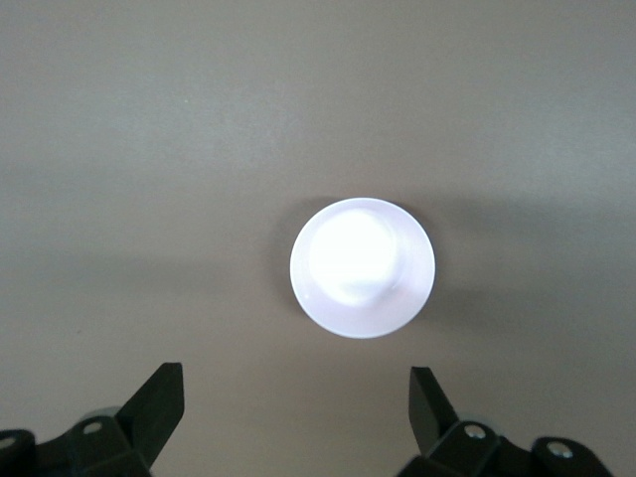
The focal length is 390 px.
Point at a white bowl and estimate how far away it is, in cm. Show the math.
Location: (363, 258)
Opposite edges: (290, 267), (434, 267)
Span in the image = 434 − 290 = 144 px
True span ≈ 12.4 cm
Depth = focal length × true span / span in the image = 390 × 12.4 / 144 = 33.6 cm
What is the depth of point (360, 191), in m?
0.35
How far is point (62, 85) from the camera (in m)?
0.35
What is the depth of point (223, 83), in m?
0.34
